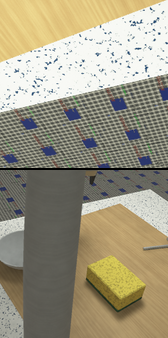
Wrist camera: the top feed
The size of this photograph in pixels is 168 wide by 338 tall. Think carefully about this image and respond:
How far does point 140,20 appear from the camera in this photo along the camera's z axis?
0.247 metres

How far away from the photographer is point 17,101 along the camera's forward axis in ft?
1.029

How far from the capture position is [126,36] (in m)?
0.258

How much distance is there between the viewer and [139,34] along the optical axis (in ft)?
0.838

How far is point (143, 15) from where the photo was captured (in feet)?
0.801
